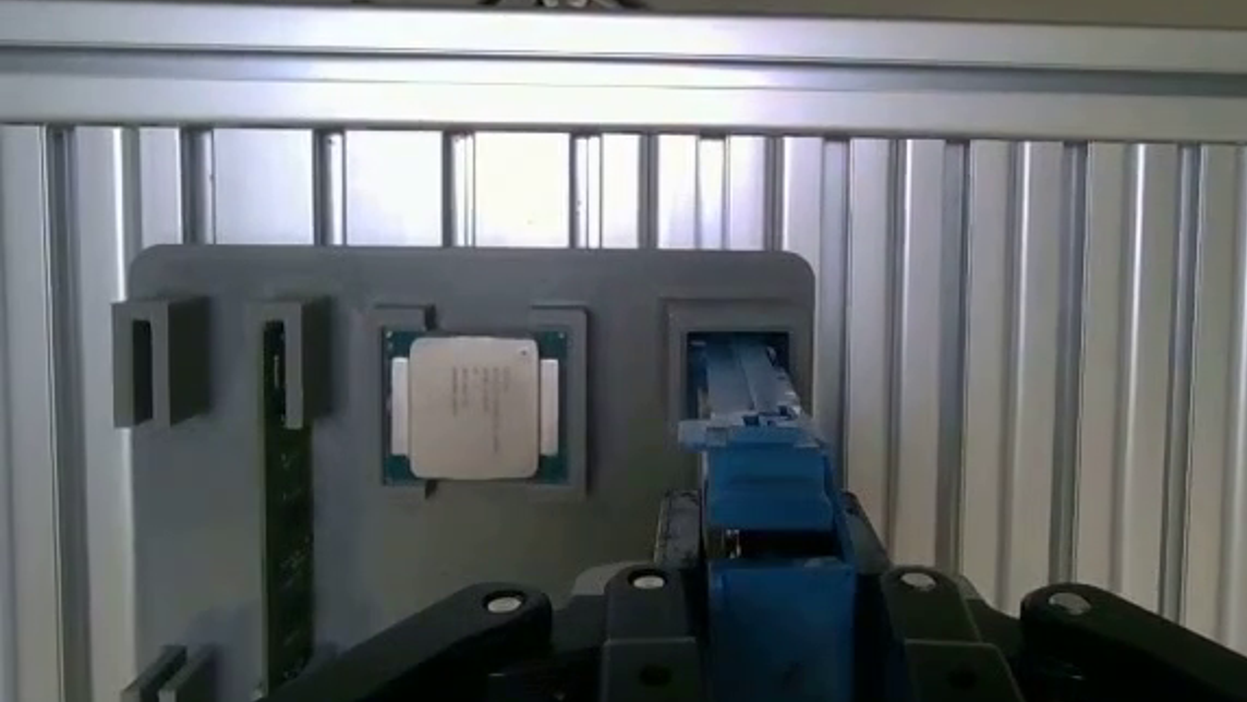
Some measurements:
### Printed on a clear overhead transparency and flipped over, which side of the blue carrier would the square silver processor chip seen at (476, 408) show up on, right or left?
right

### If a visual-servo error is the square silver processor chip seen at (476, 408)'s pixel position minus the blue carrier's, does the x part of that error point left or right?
left

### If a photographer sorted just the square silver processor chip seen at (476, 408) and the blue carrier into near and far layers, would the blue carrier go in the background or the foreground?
the foreground

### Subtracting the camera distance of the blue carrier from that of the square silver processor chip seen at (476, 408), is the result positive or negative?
positive

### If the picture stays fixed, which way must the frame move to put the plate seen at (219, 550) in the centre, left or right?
left

